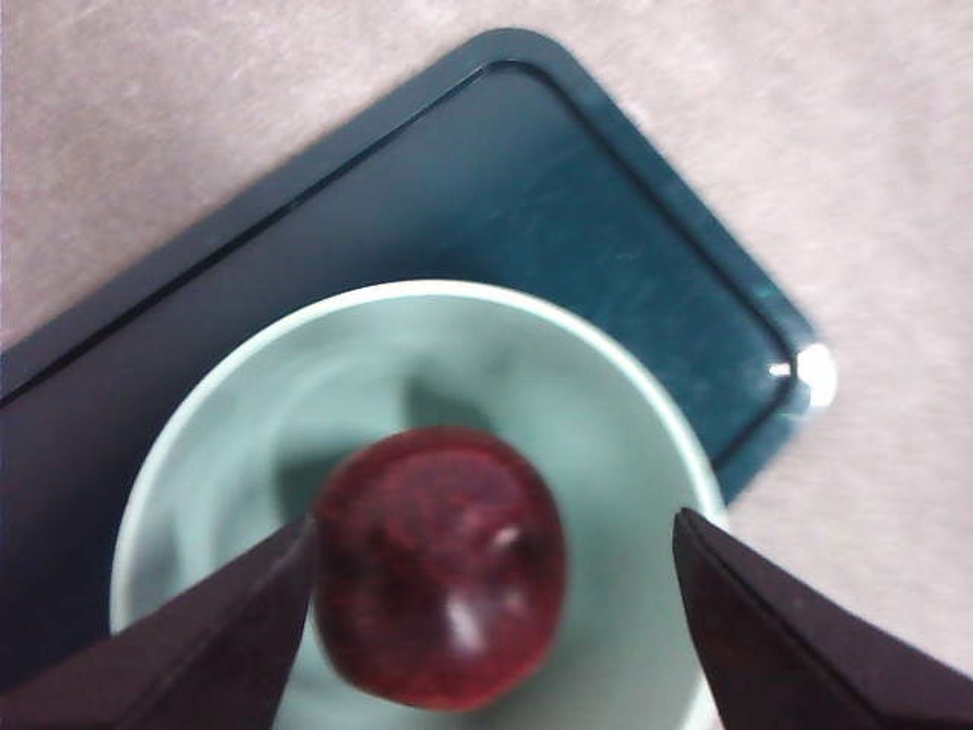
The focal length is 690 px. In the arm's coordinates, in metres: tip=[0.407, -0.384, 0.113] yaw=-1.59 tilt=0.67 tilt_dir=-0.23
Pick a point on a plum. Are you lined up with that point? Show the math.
Plum: at (443, 568)
Going straight down, the gripper lands at: (486, 538)
Error right in the picture ≈ -0.009 m
Error up in the picture ≈ -0.006 m
Picture right, in the arm's axes = (cos(yaw), sin(yaw)) = (cos(-1.59), sin(-1.59)) = (-0.019, -1.000)
Picture up, in the arm's axes = (-sin(yaw), cos(yaw)) = (1.000, -0.019)
Move = error right · picture right + error up · picture up = -0.009 · (-0.019, -1.000) + (-0.006) · (1.000, -0.019) = (-0.006, 0.009) m
Goal = tip + move = (0.407, -0.384) + (-0.006, 0.009) = (0.401, -0.375) m
Distance to move = √((-0.006)² + 0.009²) = 0.011 m
Lined up (within 0.02 m)? 0.011 < 0.02, so yes
